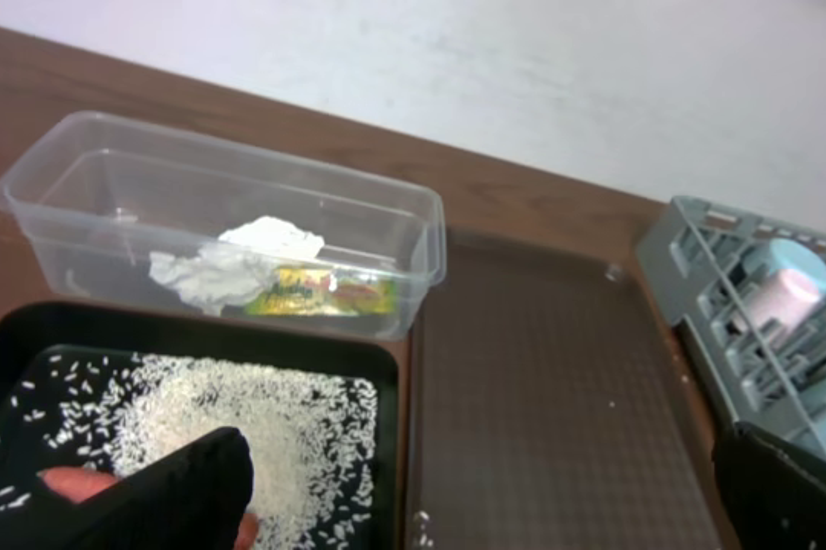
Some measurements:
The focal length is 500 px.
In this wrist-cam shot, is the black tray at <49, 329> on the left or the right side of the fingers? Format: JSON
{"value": "left"}
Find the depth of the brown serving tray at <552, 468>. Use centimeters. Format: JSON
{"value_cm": 43.3}
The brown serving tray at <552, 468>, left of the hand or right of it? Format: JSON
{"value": "right"}
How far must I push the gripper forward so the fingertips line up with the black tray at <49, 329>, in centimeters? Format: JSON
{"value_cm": 23.0}
